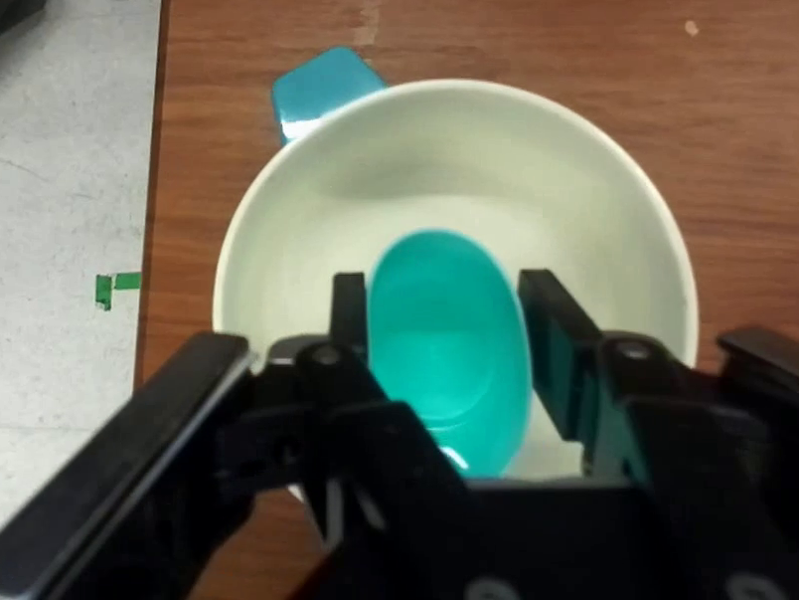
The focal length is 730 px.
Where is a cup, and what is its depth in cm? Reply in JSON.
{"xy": [463, 155], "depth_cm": 21.7}
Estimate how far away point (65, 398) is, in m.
1.00
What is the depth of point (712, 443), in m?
0.10
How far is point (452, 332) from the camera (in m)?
0.18
